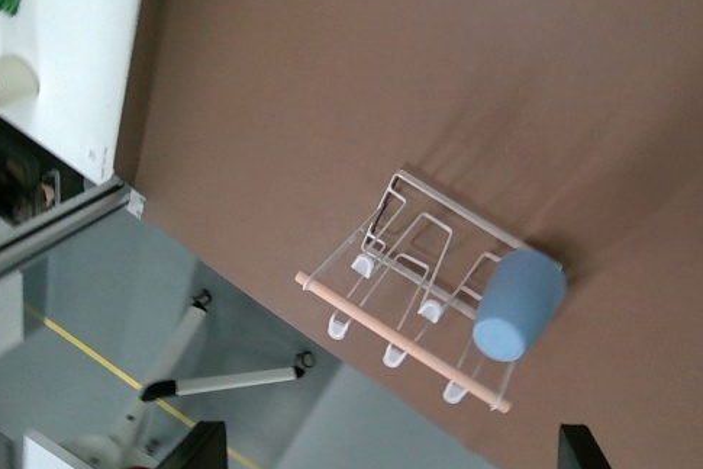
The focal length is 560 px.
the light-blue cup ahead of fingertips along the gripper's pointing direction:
413 mm
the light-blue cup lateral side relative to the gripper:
right
